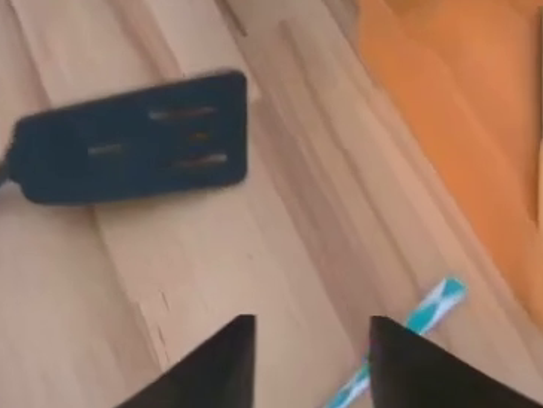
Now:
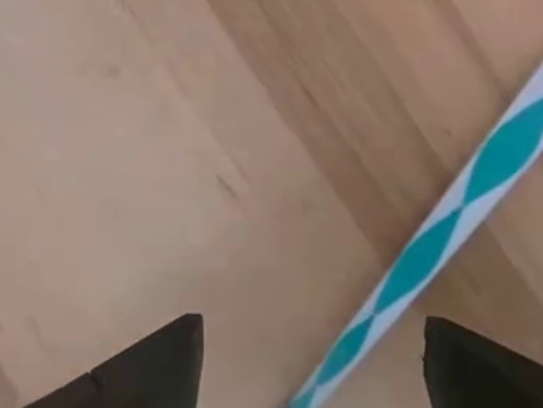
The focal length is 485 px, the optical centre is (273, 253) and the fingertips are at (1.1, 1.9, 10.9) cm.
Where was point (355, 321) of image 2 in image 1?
[346, 385]
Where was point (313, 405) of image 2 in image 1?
out of view
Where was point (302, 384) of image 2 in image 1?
out of view
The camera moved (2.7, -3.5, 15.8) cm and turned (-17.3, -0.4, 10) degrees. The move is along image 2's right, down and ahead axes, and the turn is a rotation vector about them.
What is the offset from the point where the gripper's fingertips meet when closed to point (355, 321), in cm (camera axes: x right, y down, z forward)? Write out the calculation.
In image 1: (346, 385)
Lens distortion: small
Without the rotation = (346, 385) rotated by (17.3, 0.4, -10) degrees = (356, 222)
Parallax in y = 222 − 321 = -99 px
Pixels from centre = 222 − 253 = -31 px
Depth = (focal length × move down − pixels from centre × move ahead) ÷ parallax = (485 × (-3.5) − (-31) × 15.8) ÷ (-99) = (-1697.5 − (-489.8)) ÷ (-99) = -1207.7 ÷ (-99) = 12.2 cm
Right of the camera = (x − centre x) × depth ÷ focal length = (355 − 273) × 12.2 ÷ 485 = 2.1 cm
Down from the camera = (y − centre y) × depth ÷ focal length = (321 − 253) × 12.2 ÷ 485 = 1.7 cm
Offset = (right, down, depth) − fingertips = (2.1, 1.7, 12.2) − (1.1, 1.9, 10.9) = (1.0, -0.2, 1.3) cm
Between the fingers? maybe
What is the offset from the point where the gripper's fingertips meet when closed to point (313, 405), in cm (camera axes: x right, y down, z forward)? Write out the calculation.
In image 1: out of view, so can't triangulate
Estimated depth ≈ 13.0 cm
Right of the camera = (x − centre x) × depth ÷ focal length = (313 − 273) × 13.0 ÷ 485 = 1.1 cm
Down from the camera = (y − centre y) × depth ÷ focal length = (405 − 253) × 13.0 ÷ 485 = 4.1 cm
Offset = (right, down, depth) − fingertips = (1.1, 4.1, 13.0) − (1.1, 1.9, 10.9) = (0.0, 2.2, 2.1) cm
Between the fingers? no
